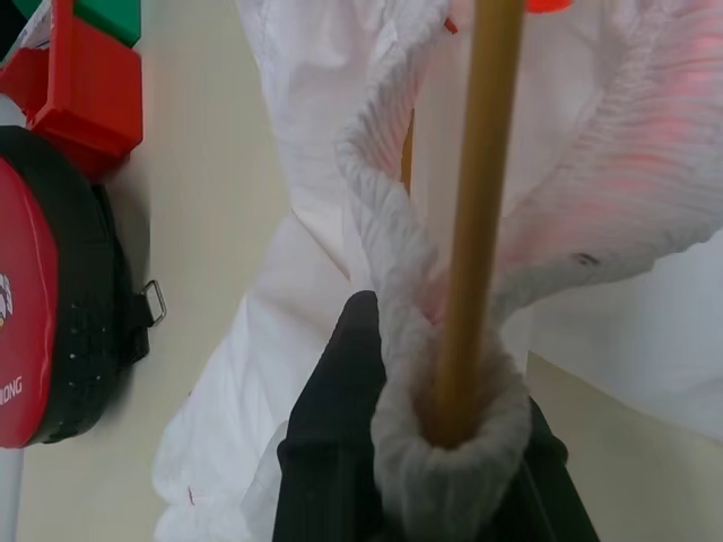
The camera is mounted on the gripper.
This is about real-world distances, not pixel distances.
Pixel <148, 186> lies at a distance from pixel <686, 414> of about 396 millimetres.
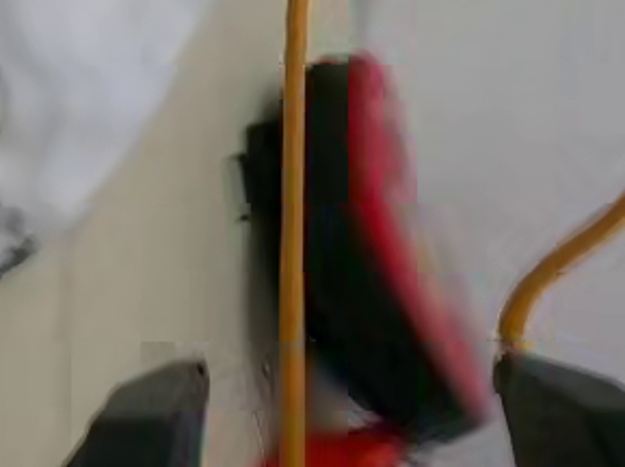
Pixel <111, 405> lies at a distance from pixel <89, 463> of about 11 millimetres.
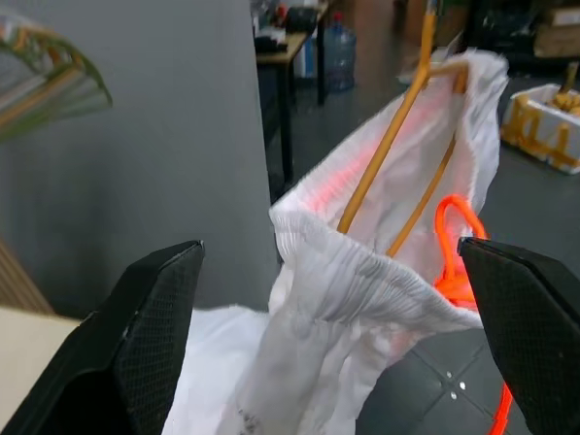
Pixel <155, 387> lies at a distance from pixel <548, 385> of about 72 millimetres.
